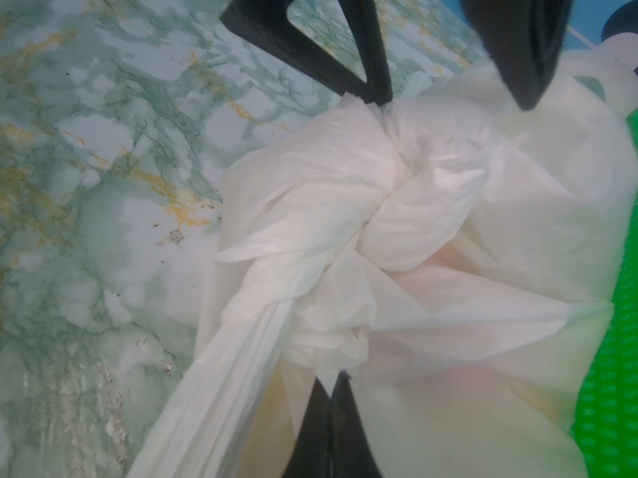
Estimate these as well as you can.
In camera coordinates, the knot at [379, 215] has a depth of 10.2 centimeters.
From the viewpoint of this photo, the spot at [141, 134] is 20.9 centimeters away.
The spot at [321, 40] is at a depth of 32.7 centimeters.
Taking depth into account, the spot at [229, 64] and the knot at [379, 215] are 25.4 centimeters apart.
The spot at [469, 51] lies at roughly 41.1 centimeters from the camera.
Looking through the camera, the spot at [37, 434] is about 12.9 centimeters away.
Along the camera's viewing axis, the spot at [229, 64] is 26.7 centimeters out.
